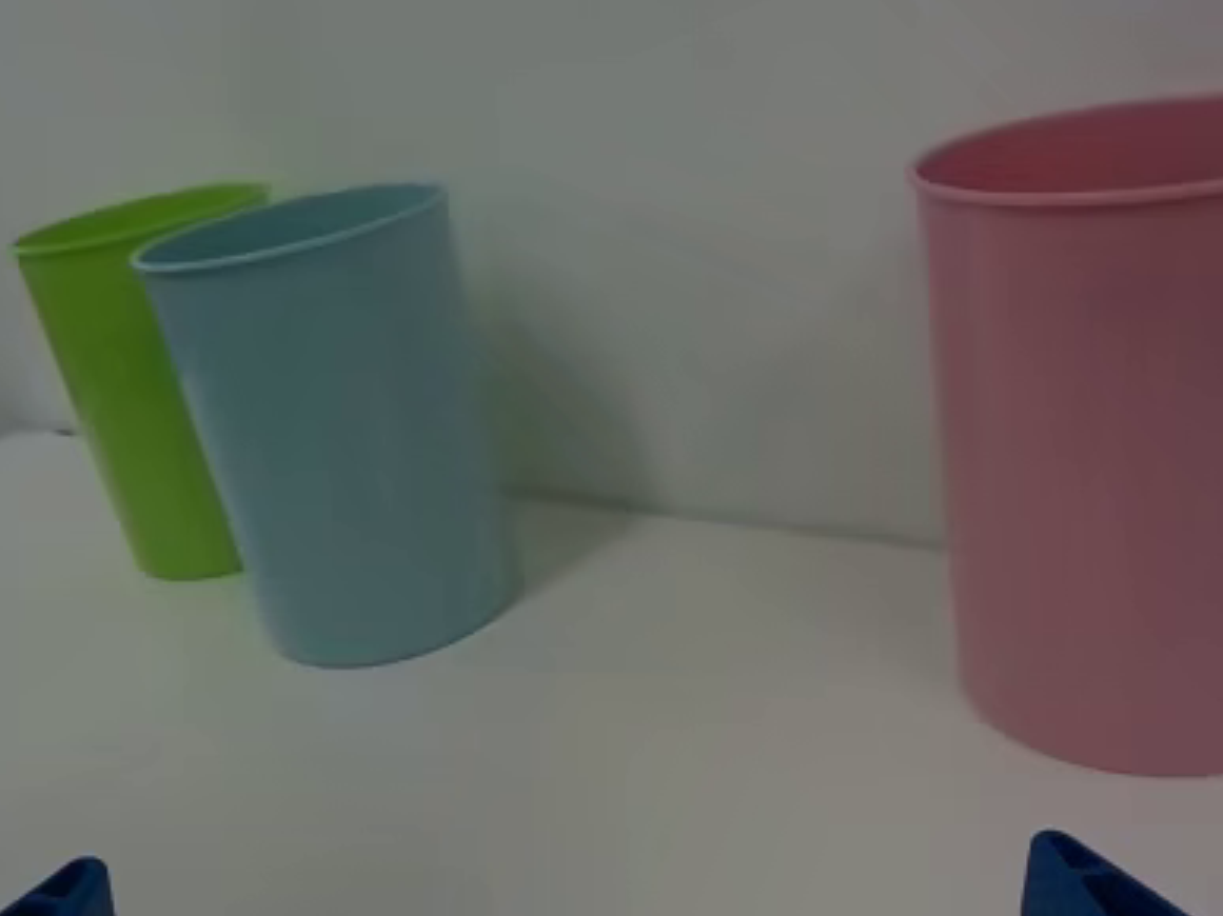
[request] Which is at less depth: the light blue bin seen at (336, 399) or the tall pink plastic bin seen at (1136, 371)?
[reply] The tall pink plastic bin
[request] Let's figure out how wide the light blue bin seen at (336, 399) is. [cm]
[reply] About 13.2 centimeters
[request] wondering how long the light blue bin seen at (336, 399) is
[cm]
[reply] About 25.8 centimeters
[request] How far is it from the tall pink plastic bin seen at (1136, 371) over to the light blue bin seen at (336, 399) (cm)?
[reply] About 33.2 centimeters
